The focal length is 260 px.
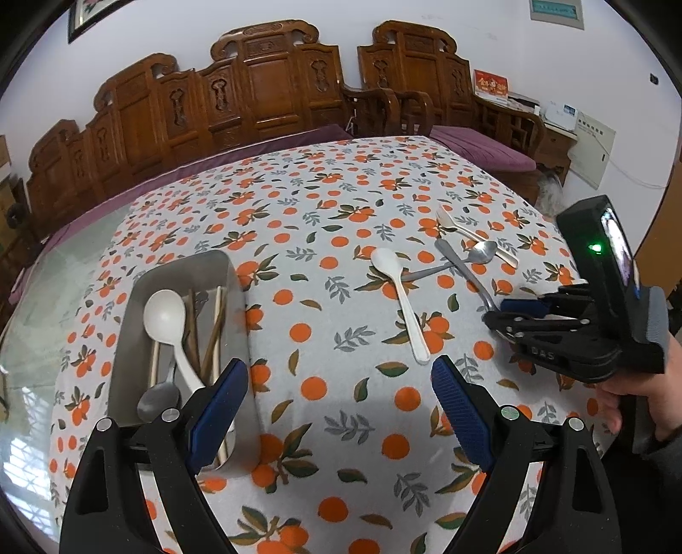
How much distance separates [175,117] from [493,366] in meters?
1.459

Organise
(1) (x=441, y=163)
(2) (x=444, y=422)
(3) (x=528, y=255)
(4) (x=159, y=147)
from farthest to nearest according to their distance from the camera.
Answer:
(4) (x=159, y=147) → (1) (x=441, y=163) → (3) (x=528, y=255) → (2) (x=444, y=422)

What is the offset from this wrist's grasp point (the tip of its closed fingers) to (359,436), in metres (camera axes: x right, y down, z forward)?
(0.014, 0.075, 0.045)

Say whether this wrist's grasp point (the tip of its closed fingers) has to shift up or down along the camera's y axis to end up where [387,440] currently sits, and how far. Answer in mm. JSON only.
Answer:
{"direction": "down", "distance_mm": 78}

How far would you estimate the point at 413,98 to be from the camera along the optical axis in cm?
69.5

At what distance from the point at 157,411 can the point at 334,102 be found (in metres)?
1.346

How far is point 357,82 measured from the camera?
1.049m

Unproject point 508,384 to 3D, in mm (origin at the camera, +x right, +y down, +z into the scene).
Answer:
(150, 85, 189)

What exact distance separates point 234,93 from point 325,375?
1.305m

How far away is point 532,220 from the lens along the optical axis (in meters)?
0.358

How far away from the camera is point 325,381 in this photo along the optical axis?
0.681ft

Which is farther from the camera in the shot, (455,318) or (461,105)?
(461,105)

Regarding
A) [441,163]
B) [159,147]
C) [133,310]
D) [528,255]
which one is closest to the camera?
[133,310]

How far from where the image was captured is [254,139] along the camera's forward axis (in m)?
1.048

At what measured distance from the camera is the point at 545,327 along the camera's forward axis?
0.149 metres

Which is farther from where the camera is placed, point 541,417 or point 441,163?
point 441,163

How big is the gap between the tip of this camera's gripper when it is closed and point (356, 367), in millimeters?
90

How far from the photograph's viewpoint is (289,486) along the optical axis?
15.0cm

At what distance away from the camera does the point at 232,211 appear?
1.315 ft

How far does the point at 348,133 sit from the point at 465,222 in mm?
915

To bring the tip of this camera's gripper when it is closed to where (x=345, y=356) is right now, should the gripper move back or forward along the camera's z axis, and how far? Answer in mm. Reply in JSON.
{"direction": "forward", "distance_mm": 92}

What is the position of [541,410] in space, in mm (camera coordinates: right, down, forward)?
(181, 108, 166)

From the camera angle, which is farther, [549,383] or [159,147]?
[159,147]

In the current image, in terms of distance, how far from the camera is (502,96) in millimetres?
1089

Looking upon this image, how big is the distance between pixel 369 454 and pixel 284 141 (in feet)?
3.830

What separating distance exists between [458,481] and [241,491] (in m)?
0.163

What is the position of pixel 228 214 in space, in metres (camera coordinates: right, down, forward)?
(-0.187, -0.127, 0.397)
